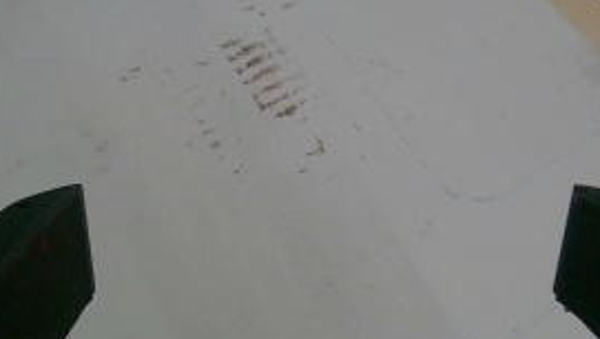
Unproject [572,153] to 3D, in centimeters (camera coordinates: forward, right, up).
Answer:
(35.1, 19.3, 1.1)

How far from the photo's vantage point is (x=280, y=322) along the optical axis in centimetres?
25.8

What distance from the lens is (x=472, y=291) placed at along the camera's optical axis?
0.947ft

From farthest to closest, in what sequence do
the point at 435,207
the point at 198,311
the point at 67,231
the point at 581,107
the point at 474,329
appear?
the point at 581,107
the point at 435,207
the point at 474,329
the point at 198,311
the point at 67,231

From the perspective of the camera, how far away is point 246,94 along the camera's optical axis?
0.32 meters

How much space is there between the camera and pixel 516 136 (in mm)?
348

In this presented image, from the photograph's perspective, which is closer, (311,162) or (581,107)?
(311,162)

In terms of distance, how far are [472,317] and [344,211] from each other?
9.5 cm

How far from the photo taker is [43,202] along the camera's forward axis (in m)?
0.08

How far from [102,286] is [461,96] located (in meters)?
0.27

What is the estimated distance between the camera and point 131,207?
27.1cm

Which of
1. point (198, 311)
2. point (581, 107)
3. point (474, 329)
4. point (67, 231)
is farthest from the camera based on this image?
point (581, 107)

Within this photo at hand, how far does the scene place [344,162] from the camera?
0.31m

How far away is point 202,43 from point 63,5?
0.10 meters

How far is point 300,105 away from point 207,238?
111mm

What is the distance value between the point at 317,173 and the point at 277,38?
109 mm

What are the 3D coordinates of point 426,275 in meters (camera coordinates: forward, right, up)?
(0.287, 0.074, -0.063)

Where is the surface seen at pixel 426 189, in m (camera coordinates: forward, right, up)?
(0.313, 0.081, -0.013)

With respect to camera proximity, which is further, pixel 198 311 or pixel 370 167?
pixel 370 167

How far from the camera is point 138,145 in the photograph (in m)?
0.29

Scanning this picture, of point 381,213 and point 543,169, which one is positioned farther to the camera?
point 543,169

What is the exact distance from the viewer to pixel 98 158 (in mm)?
280
